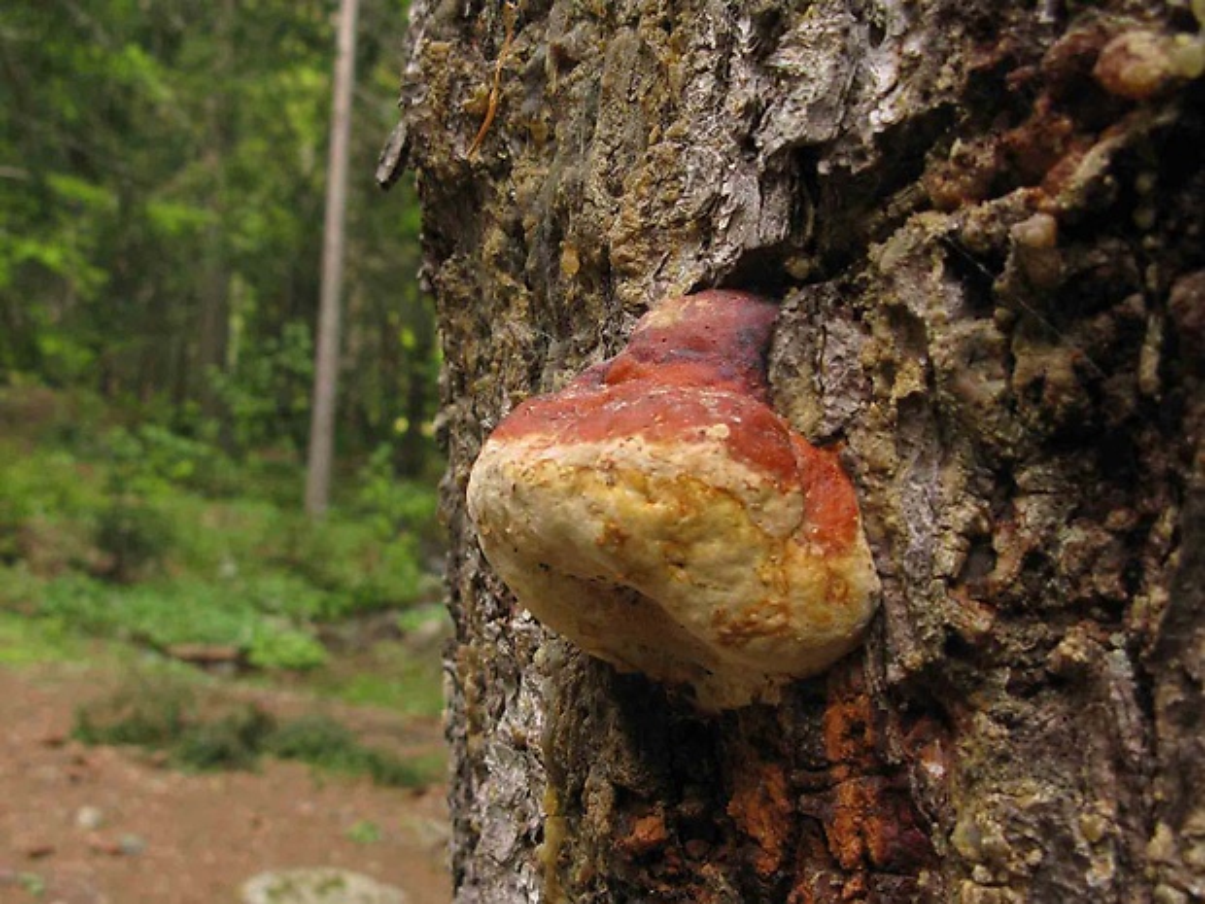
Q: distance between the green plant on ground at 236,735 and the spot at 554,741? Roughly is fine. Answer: 6 feet
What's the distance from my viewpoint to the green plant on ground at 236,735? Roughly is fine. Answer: 11 feet
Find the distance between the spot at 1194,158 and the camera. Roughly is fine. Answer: 5 feet
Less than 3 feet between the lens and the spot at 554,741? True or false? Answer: False
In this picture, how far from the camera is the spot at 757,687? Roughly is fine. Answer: 5 feet
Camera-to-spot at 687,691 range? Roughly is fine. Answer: 5 feet
